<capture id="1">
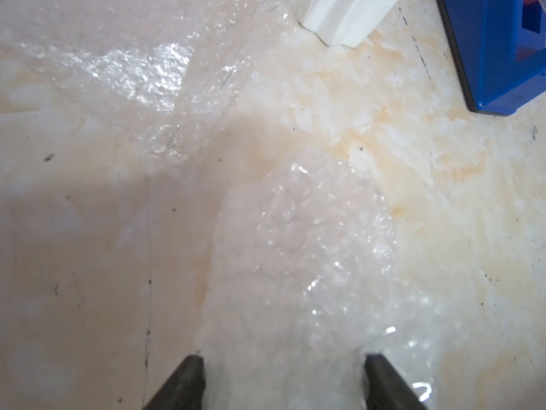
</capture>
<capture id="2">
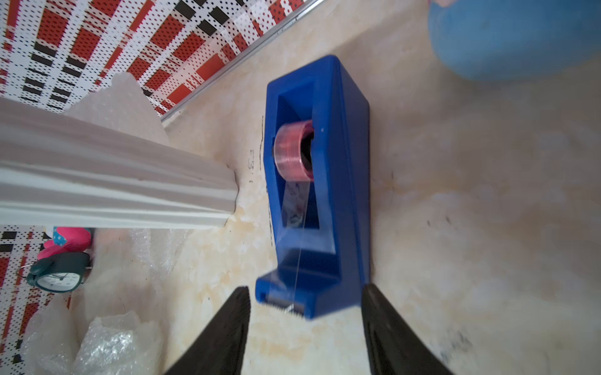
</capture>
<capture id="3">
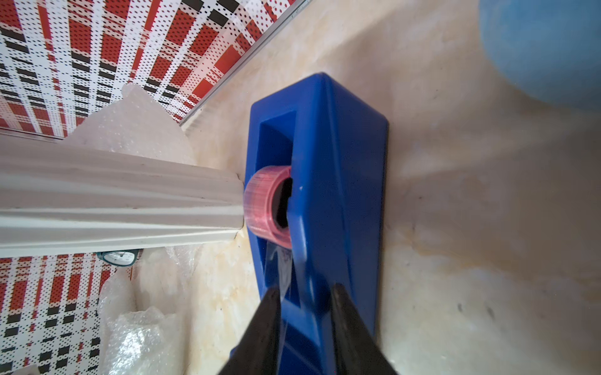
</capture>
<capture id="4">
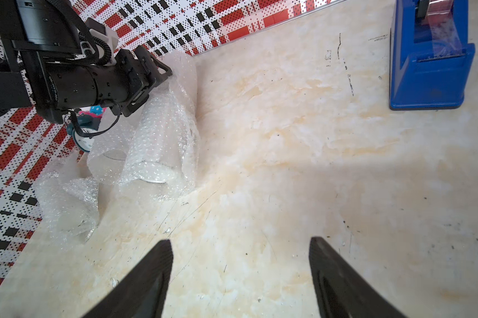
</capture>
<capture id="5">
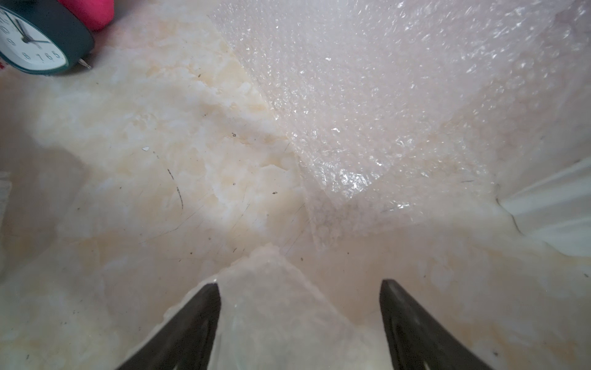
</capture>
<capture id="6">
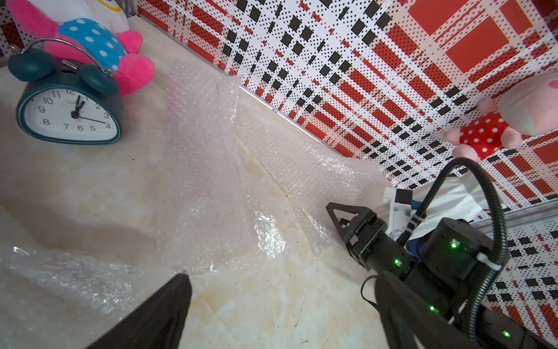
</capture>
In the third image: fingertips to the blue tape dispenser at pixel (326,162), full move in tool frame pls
0.4 inches right, then 2.2 inches up, then 1.0 inches forward.

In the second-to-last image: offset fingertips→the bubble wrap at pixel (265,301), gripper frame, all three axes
1.0 inches left, then 2.4 inches down, then 1.7 inches forward.

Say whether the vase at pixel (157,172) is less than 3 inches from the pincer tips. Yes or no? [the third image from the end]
No.

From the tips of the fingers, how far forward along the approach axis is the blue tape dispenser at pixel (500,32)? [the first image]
8.8 inches.

